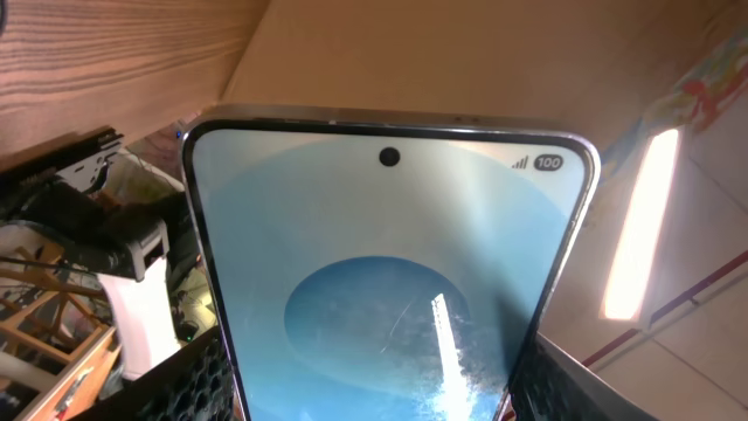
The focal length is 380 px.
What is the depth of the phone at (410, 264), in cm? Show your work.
Real size ≈ 7.2 cm
Opposite edges: (207, 264), (562, 264)
Apparent size = 562 - 207 = 355 px
Depth = focal length * real size / apparent size = 380 * 7.2 / 355 = 7.7 cm
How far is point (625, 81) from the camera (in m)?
0.834
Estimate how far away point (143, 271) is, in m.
0.444
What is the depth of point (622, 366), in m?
2.219
